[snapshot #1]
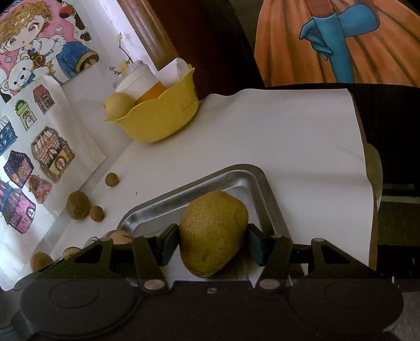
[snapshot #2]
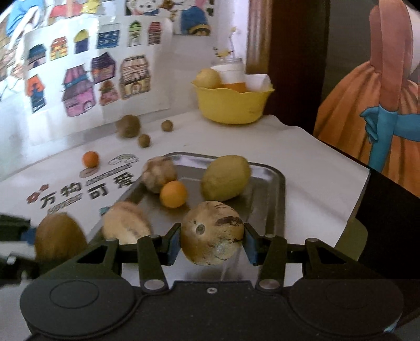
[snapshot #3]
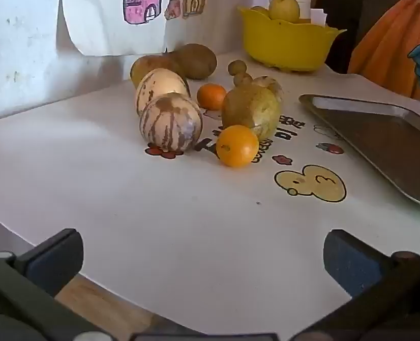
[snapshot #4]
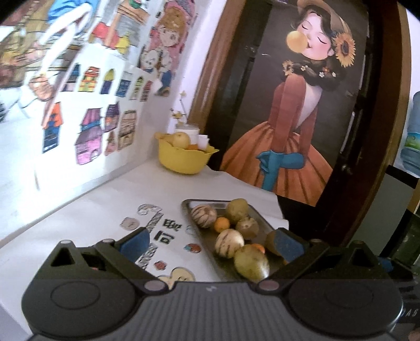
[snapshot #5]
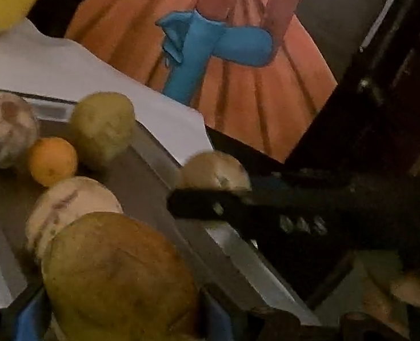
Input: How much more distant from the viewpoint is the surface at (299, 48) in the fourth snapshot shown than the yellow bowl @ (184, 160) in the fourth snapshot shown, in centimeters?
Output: ~14.7 cm
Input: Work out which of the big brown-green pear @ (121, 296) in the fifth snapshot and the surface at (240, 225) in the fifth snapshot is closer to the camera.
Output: The big brown-green pear @ (121, 296) in the fifth snapshot
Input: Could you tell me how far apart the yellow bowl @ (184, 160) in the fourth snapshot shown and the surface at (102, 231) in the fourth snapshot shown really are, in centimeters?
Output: ~35.4 cm
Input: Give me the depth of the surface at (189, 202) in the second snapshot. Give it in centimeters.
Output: ~25.6 cm
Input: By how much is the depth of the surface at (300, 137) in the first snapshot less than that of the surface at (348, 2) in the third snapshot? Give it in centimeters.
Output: 66.8 cm
